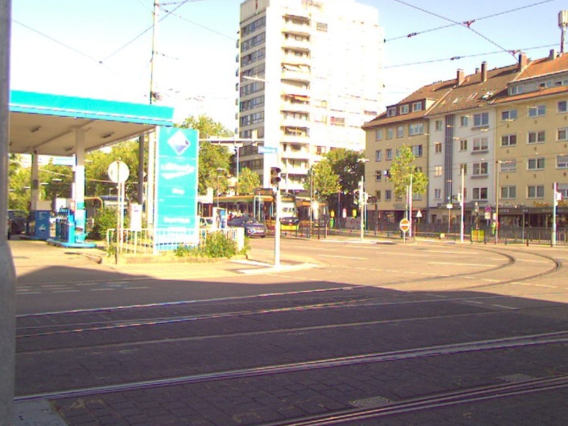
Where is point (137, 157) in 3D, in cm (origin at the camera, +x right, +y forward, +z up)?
(-778, 3368, 283)

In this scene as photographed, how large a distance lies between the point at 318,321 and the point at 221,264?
9572mm

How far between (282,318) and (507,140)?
68.6 m

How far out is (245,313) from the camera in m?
8.63

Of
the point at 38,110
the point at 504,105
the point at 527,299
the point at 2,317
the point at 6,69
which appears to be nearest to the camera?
the point at 6,69

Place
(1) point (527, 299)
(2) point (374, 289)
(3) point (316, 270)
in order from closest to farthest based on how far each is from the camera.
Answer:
1. (1) point (527, 299)
2. (2) point (374, 289)
3. (3) point (316, 270)

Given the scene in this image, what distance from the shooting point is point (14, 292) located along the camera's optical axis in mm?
11021

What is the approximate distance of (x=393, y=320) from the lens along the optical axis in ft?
26.7

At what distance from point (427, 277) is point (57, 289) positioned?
305 inches

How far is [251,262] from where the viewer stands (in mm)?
18647

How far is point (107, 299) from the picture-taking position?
9835 mm

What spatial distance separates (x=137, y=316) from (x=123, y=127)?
65.0 feet

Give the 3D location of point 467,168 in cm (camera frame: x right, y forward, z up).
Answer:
(2157, 7646, 504)

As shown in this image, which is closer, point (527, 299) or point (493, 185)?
point (527, 299)

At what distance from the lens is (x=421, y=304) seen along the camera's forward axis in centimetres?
981

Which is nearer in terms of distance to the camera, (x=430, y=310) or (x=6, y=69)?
(x=6, y=69)

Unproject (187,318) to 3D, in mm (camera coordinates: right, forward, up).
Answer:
(-1231, 8121, -1285)

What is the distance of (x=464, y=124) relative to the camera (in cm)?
7694

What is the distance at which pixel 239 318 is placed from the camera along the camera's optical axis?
826 centimetres

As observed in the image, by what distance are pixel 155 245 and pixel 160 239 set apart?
895 millimetres

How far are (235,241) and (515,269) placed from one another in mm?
8688

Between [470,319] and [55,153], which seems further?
[55,153]

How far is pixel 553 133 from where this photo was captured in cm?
6703
